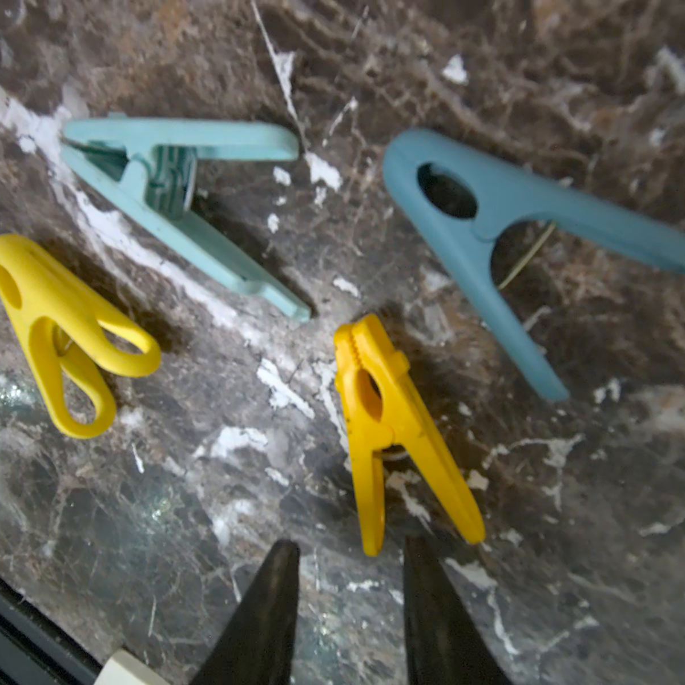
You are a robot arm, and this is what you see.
How far do the arm's fingertips sit from the yellow clothespin seen at (395, 438)? No need to be exact. Say it as you would aloud. Answer: three centimetres
